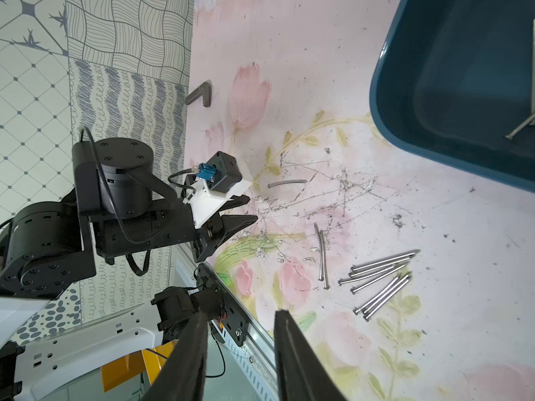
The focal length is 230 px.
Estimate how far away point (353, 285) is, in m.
0.28
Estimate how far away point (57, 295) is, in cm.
23.9
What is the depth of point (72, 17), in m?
0.46
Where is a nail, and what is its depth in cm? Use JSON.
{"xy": [358, 309], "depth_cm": 27.4}
